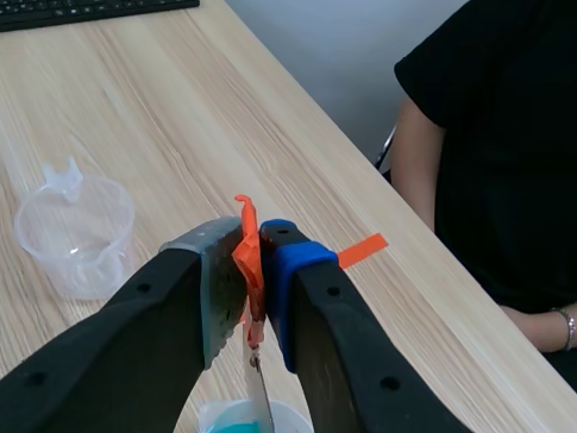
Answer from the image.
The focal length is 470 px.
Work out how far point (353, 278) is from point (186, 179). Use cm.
Somewhere around 22.3 centimetres.
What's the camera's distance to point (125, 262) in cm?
42.9 centimetres or so.
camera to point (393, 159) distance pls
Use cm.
Somewhere near 76.7 centimetres.
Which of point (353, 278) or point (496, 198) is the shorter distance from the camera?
The nearer one is point (353, 278).
